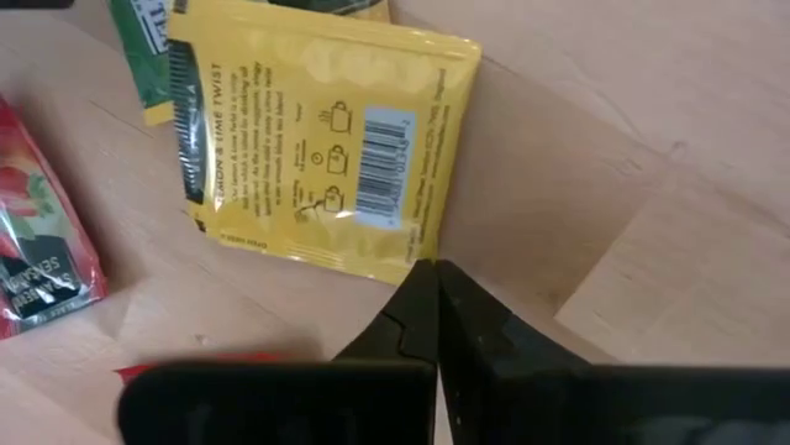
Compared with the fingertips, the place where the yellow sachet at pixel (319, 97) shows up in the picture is higher.
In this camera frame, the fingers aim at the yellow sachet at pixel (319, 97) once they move up.
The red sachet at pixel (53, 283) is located 12.9 cm from the end effector's fingertips.
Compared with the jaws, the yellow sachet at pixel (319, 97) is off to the left.
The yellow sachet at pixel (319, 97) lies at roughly 9.7 cm from the camera.
